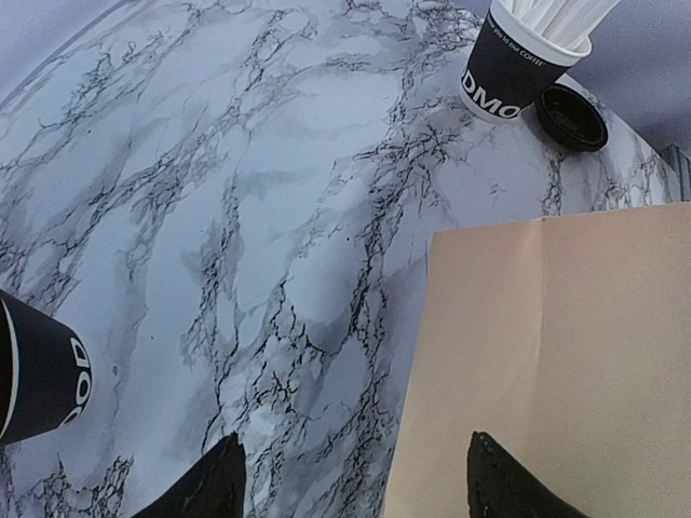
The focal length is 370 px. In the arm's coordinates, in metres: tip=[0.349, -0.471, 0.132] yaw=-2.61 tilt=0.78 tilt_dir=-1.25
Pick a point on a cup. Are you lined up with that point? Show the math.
Cup: pixel (514, 64)
Going straight down, the gripper lands at: (317, 419)
Error right in the picture ~ 0.134 m
Error up in the picture ~ 0.236 m
Picture right, in the arm's axes = (cos(yaw), sin(yaw)) = (cos(-2.61), sin(-2.61)) = (-0.862, -0.507)
Picture up, in the arm's axes = (-sin(yaw), cos(yaw)) = (0.507, -0.862)
Move = error right * picture right + error up * picture up = 0.134 * (-0.862, -0.507) + 0.236 * (0.507, -0.862) = (0.004, -0.271) m
Target = tip + move = (0.349, -0.471) + (0.004, -0.271) = (0.353, -0.742) m
Distance to move = sqrt(0.004**2 + (-0.271)**2) = 0.271 m
Lined up (within 0.02 m)? 0.271 >= 0.02, so no
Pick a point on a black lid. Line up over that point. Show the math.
Black lid: pixel (572, 121)
Going straight down, the gripper lands at: (317, 419)
Error right in the picture ~ 0.267 m
Error up in the picture ~ 0.270 m
Picture right, in the arm's axes = (cos(yaw), sin(yaw)) = (cos(-2.61), sin(-2.61)) = (-0.862, -0.507)
Picture up, in the arm's axes = (-sin(yaw), cos(yaw)) = (0.507, -0.862)
Move = error right * picture right + error up * picture up = 0.267 * (-0.862, -0.507) + 0.270 * (0.507, -0.862) = (-0.093, -0.368) m
Target = tip + move = (0.349, -0.471) + (-0.093, -0.368) = (0.256, -0.839) m
Distance to move = sqrt((-0.093)**2 + (-0.368)**2) = 0.380 m
Lined up before moving (within 0.02 m)? 0.380 >= 0.02, so no
